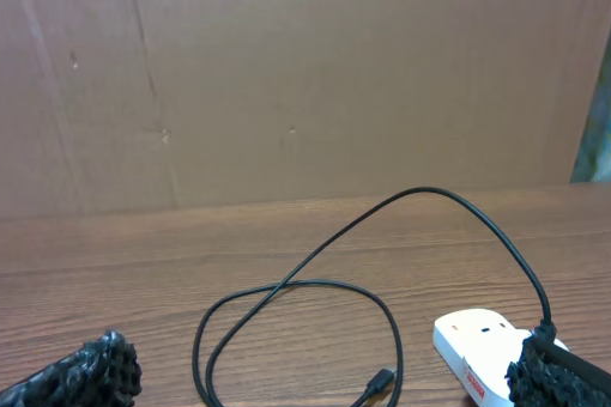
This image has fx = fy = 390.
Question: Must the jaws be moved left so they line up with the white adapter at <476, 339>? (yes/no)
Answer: No

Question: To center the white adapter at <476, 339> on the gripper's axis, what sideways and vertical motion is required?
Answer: Right: 118 millimetres, down: 153 millimetres

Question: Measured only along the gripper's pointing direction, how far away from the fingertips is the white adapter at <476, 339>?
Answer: Roughly 174 millimetres

